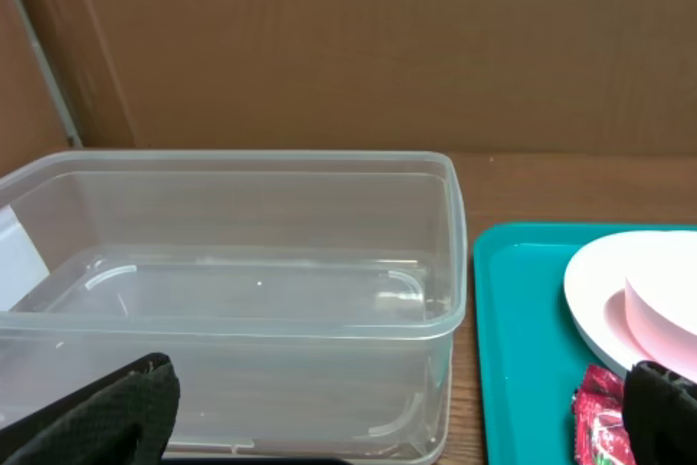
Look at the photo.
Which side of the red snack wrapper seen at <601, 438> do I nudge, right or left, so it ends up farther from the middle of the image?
left
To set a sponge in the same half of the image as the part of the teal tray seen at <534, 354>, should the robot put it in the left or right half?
right
